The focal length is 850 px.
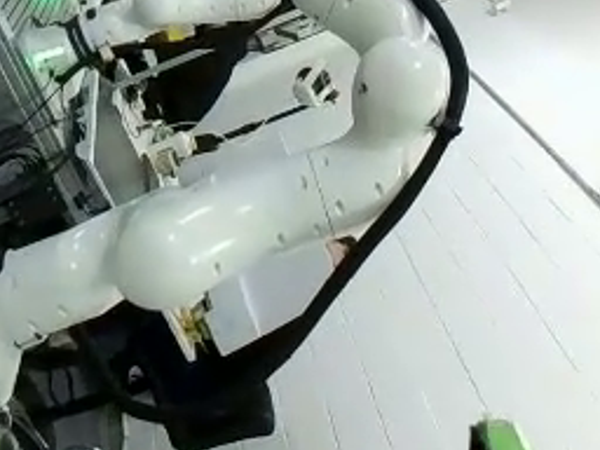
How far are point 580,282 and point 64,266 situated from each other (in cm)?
225.7

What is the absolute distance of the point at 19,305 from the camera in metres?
0.947

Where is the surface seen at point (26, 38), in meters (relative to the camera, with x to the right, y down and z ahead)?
(-0.654, -0.445, 1.919)

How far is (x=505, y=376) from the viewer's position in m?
2.661

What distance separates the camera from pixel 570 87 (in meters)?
3.722

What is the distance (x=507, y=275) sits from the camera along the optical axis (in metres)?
3.011

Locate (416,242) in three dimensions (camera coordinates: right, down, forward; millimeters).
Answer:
(466, 72, 3373)

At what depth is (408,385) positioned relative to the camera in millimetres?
2796

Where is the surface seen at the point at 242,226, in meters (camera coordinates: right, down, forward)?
(-0.062, 0.001, 0.918)

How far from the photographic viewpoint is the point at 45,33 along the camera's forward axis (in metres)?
2.015

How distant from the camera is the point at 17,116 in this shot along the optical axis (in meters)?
1.888

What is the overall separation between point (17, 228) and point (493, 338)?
5.206ft

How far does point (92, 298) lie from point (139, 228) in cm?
11.3

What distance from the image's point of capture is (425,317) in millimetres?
3018

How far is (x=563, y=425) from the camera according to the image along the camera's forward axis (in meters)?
2.421

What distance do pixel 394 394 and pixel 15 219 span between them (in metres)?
1.381
